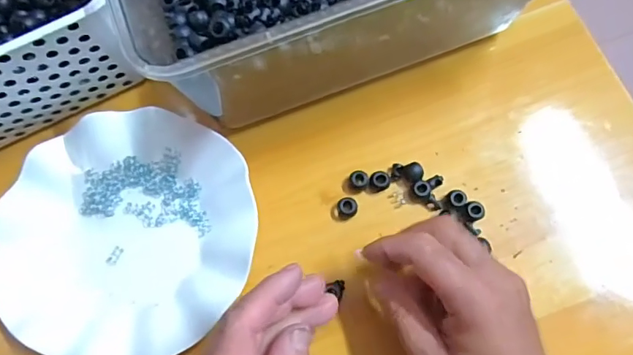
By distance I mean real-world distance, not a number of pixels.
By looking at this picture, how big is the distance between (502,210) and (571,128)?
91 mm

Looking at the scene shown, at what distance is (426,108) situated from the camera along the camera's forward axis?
390 millimetres

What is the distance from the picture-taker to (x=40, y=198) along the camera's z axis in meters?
0.367

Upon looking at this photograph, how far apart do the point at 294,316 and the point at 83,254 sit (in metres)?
0.179

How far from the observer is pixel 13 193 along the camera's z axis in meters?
0.361

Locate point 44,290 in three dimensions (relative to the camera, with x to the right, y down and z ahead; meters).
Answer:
(-0.192, 0.080, 0.347)

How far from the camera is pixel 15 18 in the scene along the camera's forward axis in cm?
36.0

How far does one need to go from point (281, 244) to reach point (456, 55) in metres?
0.208

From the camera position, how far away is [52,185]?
0.371 m

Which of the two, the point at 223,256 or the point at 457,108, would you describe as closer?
the point at 223,256

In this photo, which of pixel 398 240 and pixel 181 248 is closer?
pixel 398 240

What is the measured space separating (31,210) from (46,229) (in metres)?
0.018

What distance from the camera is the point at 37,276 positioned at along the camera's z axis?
0.349 m

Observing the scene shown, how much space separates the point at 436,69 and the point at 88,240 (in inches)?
11.84

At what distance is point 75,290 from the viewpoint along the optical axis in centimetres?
35.2

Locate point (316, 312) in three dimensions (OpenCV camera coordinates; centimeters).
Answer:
(0.0, 8.0, 28.8)

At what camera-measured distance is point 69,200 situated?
0.371 m

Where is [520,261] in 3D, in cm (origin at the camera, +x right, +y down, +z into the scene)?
(14.9, 6.2, 35.7)

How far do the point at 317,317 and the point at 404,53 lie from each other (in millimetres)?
197

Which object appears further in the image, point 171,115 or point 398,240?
point 171,115

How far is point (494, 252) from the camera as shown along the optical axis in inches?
14.08
